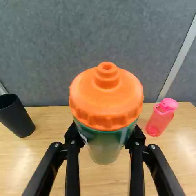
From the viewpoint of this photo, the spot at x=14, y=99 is 0.36m away.
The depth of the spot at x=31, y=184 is 0.08m.
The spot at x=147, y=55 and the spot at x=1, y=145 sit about 0.68m from each other.
